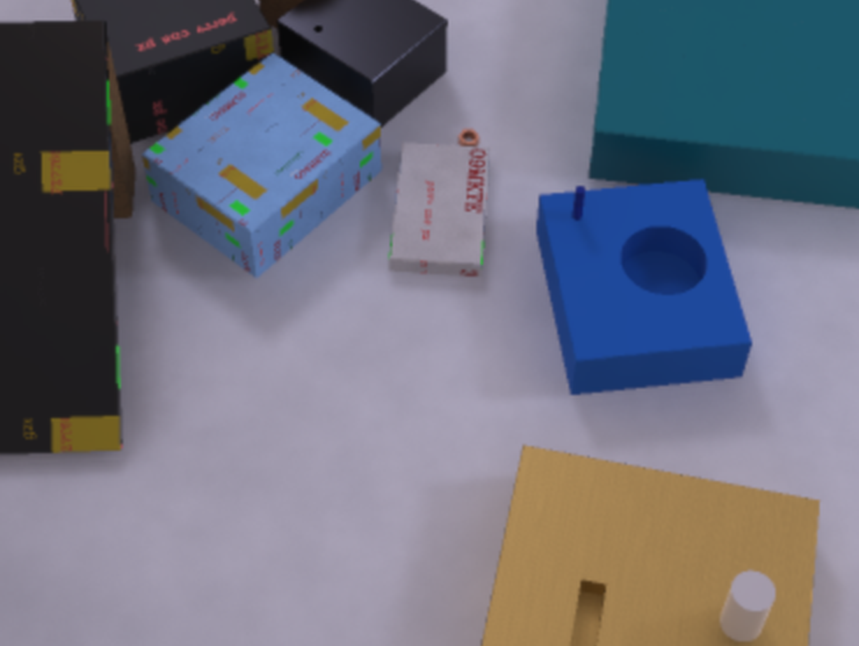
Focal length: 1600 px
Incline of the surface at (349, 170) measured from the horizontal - 90°
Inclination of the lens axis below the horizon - 55°
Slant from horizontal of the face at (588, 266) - 0°
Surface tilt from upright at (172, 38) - 90°
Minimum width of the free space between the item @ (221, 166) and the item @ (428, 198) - 1 cm
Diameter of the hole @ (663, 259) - 4 cm
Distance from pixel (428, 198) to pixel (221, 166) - 10 cm
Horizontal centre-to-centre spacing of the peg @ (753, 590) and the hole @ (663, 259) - 18 cm
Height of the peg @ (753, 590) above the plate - 3 cm
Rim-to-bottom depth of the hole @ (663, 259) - 2 cm
